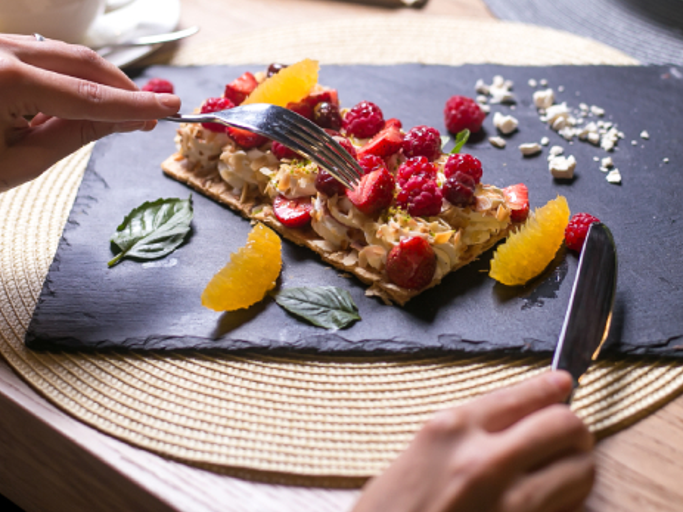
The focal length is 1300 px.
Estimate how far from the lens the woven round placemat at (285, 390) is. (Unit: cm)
55.1
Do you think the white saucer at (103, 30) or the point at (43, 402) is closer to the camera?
point at (43, 402)
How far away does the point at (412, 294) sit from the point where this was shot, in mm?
576
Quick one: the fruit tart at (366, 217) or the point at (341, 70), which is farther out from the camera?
point at (341, 70)
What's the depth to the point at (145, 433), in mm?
538
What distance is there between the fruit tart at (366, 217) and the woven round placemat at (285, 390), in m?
0.092
